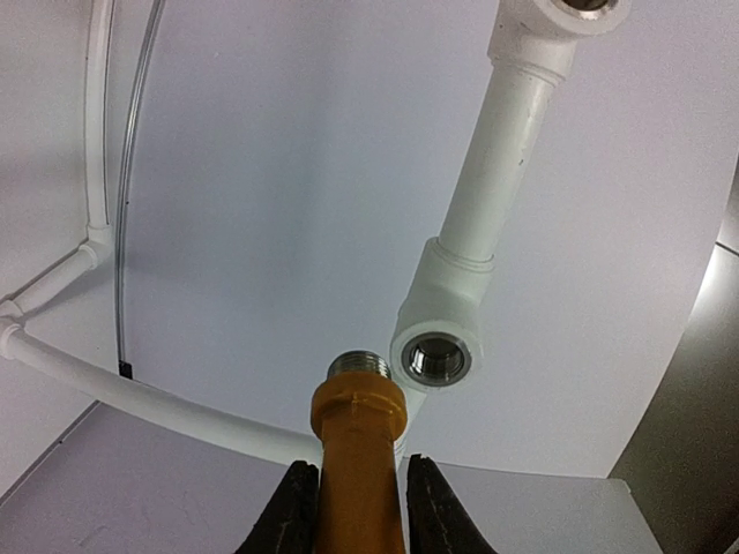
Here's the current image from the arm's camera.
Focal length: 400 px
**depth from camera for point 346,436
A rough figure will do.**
About 9 centimetres

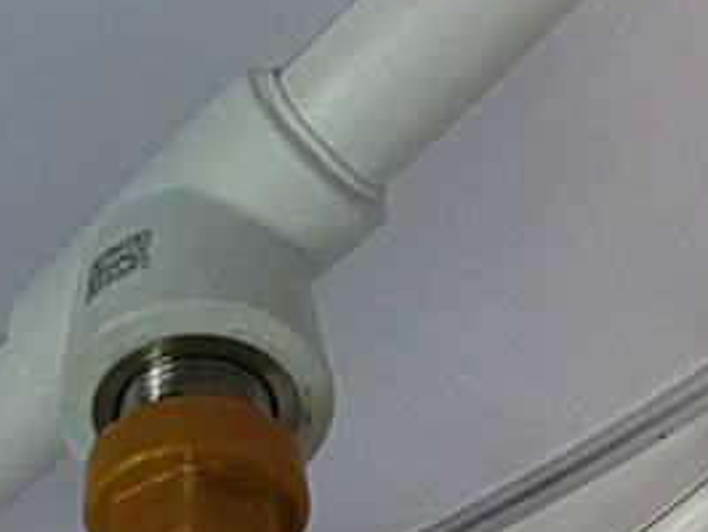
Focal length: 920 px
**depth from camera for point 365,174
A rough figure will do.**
About 13 centimetres

